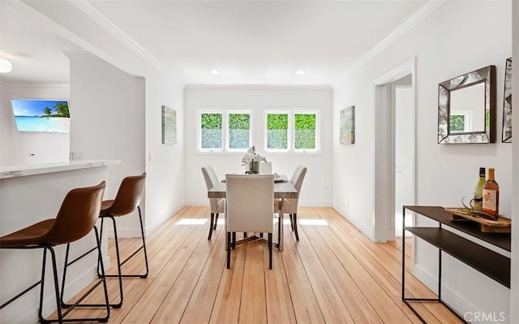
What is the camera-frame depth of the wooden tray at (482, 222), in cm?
174.4
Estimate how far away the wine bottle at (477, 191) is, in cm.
193.6
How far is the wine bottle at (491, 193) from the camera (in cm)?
180.0
